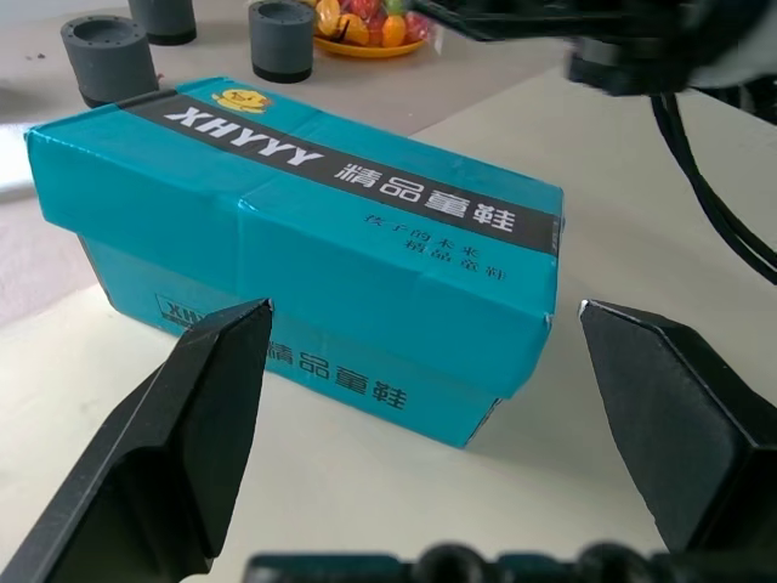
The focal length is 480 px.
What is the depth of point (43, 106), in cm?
34.3
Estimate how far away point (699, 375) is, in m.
0.07
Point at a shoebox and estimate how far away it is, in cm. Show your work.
Pixel: (403, 255)
Endpoints: (29, 157), (549, 331)
Span in the image = sqrt((549 - 29)^2 + (331 - 157)^2) = 548 px
True span: about 20.5 cm
Depth = focal length * true span / span in the image = 480 * 20.5 / 548 = 18.0 cm
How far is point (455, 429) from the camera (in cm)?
21.2
